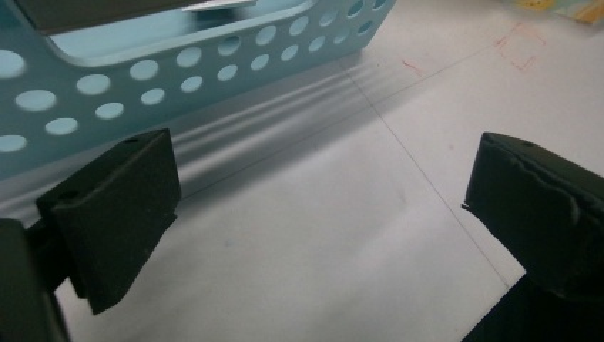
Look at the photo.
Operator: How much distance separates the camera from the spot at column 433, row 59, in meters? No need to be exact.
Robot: 0.19
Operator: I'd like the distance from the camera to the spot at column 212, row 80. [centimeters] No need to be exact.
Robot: 13
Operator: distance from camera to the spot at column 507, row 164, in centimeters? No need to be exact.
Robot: 7
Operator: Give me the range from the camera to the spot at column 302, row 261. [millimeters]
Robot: 126
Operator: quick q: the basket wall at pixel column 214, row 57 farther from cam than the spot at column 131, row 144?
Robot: yes
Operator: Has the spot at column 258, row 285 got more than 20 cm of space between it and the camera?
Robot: no
